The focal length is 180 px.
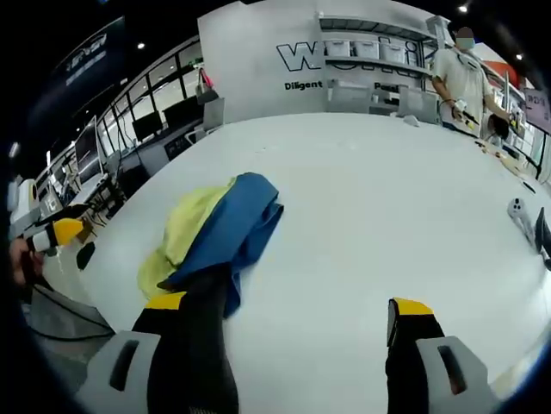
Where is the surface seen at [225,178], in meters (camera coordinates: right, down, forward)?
(-0.151, -0.091, 0.427)

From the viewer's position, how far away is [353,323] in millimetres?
151

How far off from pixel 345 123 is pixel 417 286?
73.5cm

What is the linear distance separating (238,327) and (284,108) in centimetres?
280.8

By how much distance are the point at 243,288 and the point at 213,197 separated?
14.0 centimetres

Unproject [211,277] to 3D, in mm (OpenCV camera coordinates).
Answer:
(-88, 72, 192)

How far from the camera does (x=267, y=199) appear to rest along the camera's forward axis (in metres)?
0.29

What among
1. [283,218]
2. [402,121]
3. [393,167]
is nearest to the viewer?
[283,218]

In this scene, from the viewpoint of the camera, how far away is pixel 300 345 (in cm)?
14.4

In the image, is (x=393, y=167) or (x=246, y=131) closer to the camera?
(x=393, y=167)

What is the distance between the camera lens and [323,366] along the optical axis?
122 millimetres

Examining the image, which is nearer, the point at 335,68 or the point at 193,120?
the point at 335,68

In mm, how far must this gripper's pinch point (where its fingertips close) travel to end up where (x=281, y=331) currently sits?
70

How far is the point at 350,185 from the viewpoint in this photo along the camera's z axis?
1.092ft

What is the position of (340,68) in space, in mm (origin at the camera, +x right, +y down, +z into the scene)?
(755, -2053, 1836)

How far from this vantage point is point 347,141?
521 mm

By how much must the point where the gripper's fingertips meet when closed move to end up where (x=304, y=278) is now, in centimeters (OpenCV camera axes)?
(1.0, 1.7, 7.5)

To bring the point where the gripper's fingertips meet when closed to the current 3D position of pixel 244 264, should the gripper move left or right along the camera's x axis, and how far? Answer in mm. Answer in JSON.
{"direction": "left", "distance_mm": 65}

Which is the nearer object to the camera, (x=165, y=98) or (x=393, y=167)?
(x=393, y=167)

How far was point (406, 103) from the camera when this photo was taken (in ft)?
4.57

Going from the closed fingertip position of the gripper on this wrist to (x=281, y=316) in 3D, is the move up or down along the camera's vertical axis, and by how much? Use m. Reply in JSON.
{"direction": "down", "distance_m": 0.050}

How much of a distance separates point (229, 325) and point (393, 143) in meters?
0.63

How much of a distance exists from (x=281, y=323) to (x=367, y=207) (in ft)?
0.71

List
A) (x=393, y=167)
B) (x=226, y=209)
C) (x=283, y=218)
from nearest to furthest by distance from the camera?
1. (x=226, y=209)
2. (x=283, y=218)
3. (x=393, y=167)

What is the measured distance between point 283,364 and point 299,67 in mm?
2873

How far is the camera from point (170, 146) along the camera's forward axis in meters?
1.79

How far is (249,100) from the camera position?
7.656 feet
